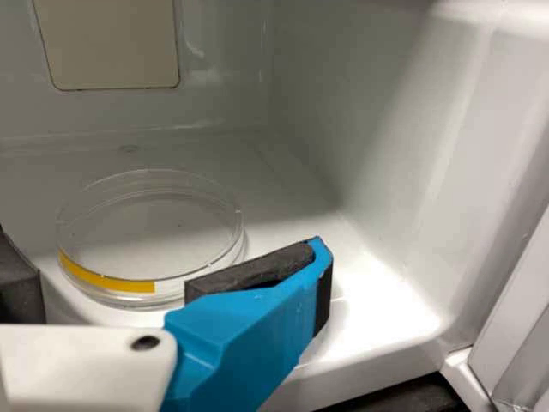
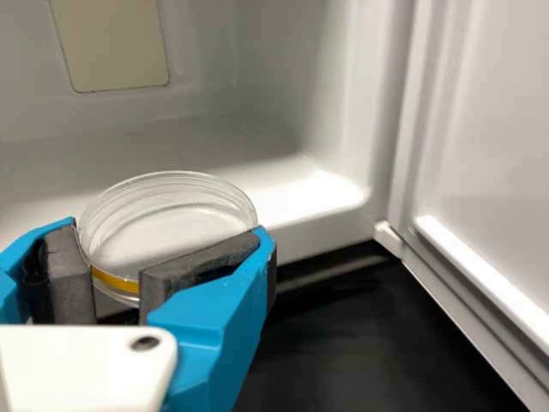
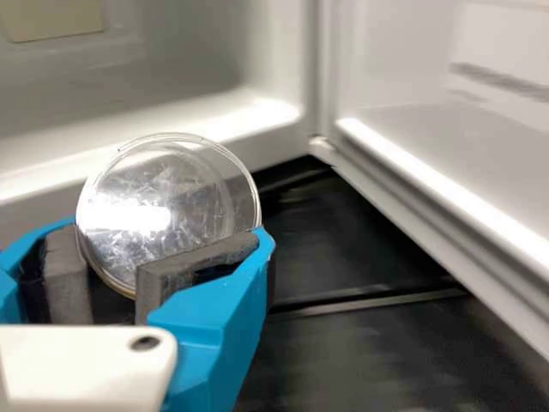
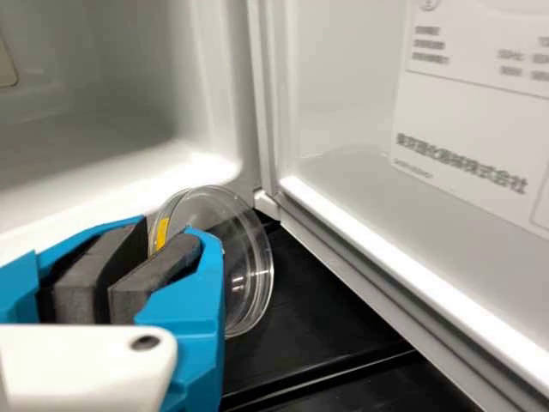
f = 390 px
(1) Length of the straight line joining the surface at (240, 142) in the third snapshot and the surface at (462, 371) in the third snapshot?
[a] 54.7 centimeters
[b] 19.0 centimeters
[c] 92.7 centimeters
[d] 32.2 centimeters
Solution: [b]
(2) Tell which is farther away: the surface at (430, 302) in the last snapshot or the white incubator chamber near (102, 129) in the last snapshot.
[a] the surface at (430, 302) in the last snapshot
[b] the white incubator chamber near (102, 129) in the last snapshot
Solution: [b]
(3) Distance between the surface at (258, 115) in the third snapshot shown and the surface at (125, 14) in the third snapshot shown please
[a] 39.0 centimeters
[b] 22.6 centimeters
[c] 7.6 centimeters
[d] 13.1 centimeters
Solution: [b]
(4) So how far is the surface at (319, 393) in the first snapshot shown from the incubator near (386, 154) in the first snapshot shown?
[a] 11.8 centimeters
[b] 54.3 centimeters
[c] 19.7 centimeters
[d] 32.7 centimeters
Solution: [a]
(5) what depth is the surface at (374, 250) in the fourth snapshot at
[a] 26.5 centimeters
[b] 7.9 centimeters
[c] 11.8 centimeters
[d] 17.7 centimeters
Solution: [d]
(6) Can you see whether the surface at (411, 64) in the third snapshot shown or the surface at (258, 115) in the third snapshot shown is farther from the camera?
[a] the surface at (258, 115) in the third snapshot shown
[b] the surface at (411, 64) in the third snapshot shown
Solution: [a]
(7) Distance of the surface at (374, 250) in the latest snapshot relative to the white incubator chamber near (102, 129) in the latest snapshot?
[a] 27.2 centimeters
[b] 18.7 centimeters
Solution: [a]
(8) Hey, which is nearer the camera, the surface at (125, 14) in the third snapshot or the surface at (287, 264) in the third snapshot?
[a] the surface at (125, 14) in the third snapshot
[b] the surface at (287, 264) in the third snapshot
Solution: [b]
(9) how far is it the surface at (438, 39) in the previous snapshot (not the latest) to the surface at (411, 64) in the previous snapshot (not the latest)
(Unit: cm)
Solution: 2.0 centimeters
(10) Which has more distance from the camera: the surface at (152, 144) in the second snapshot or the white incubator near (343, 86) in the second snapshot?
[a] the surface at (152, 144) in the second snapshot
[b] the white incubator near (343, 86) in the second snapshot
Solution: [a]
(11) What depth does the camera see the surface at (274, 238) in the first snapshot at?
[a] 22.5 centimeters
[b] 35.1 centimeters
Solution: [a]
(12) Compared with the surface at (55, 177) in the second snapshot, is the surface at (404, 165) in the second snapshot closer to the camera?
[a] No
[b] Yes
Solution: [b]
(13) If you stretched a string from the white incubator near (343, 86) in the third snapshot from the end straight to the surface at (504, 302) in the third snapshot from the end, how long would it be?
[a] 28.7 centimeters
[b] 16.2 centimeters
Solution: [b]
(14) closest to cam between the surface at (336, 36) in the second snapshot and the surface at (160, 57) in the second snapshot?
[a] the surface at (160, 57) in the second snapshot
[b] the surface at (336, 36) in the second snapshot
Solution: [b]
